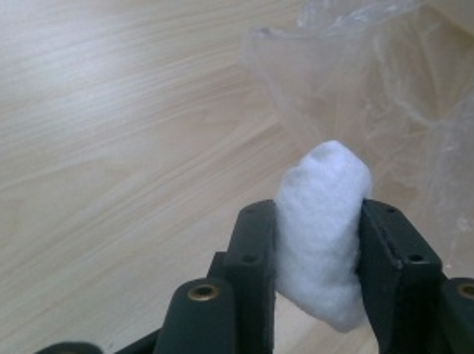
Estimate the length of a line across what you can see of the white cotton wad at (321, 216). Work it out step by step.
Physical span ≈ 5.2 cm
Opposite edges: (316, 317), (325, 144)
Apparent span = √((325 − 316)² + (317 − 144)²) = 173 px
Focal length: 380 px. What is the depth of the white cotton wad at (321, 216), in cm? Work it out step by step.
Distance = focal length × physical span / apparent span = 380 × 5.2 / 173 = 11.4 cm
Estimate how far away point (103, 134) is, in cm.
23.3
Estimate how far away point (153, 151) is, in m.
0.232
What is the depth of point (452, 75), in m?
0.155
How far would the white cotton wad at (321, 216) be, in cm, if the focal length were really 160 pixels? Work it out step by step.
Distance = focal length × physical span / apparent span = 160 × 5.2 / 173 = 4.8 cm
